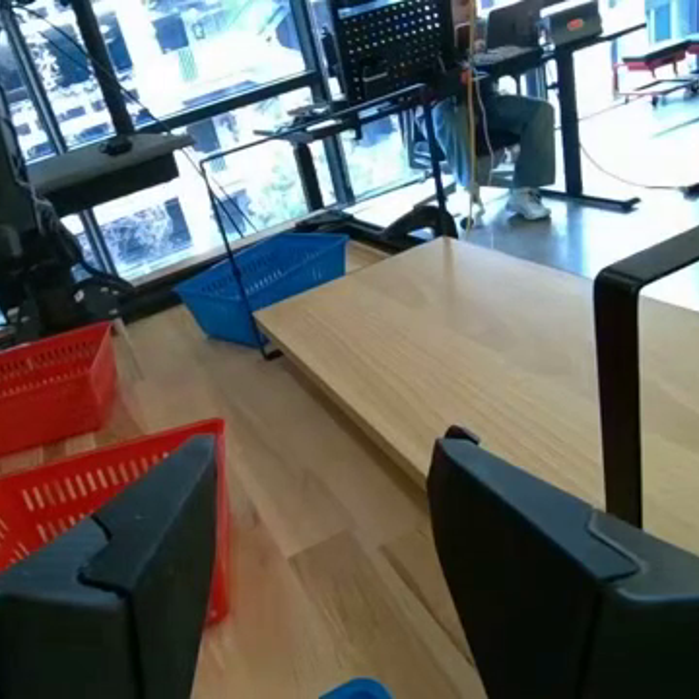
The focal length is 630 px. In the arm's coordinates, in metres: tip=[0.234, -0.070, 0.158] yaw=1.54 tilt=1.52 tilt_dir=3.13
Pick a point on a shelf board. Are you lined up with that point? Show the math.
Shelf board: pixel (529, 391)
Spot straight below the gripper: below the image
Offset right in the image ≈ 0.101 m
Offset up in the image ≈ 0.209 m
Image right, in the arm's axes = (cos(yaw), sin(yaw)) = (cos(1.54), sin(1.54)) = (0.031, 1.000)
Image up, in the arm's axes = (-sin(yaw), cos(yaw)) = (-1.000, 0.031)
Move = offset right × image right + offset up × image up = 0.101 × (0.031, 1.000) + 0.209 × (-1.000, 0.031) = (-0.206, 0.107) m
New position = tip + move = (0.234, -0.070) + (-0.206, 0.107) = (0.028, 0.037) m
Distance to move = √((-0.206)² + 0.107²) = 0.232 m
Lined up (within 0.02 m)? 0.232 ≥ 0.02, so no
